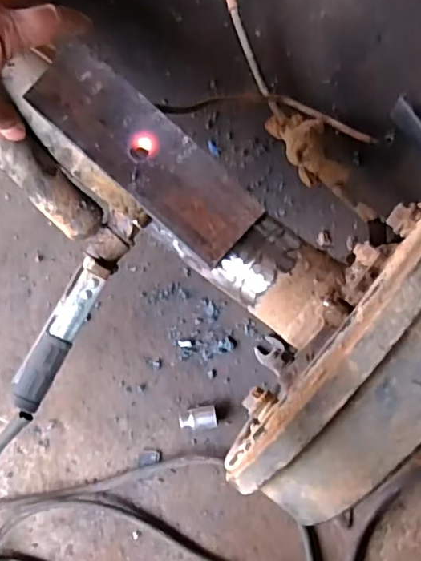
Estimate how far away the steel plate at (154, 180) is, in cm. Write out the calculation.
Edges: (49, 65), (239, 238)
Physical size ≈ 19.6 cm
Size in pixels = √((239 - 49)² + (238 - 65)²) = 257 px
Focal length ≈ 570 px
Distance = focal length × physical size / size in pixels = 570 × 19.6 / 257 = 43.5 cm
